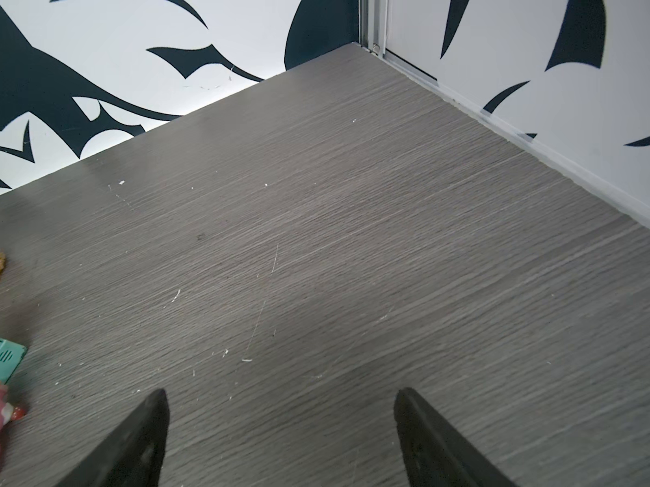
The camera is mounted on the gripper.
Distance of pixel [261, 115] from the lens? around 37.8 centimetres
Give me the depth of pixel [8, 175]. around 37.6 centimetres
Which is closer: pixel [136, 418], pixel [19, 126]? pixel [136, 418]
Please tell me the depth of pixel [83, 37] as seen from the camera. around 32.9 centimetres
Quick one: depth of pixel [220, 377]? around 18.3 centimetres
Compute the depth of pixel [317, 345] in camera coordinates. around 19.1 centimetres
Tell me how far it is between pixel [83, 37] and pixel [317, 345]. around 48.2 centimetres
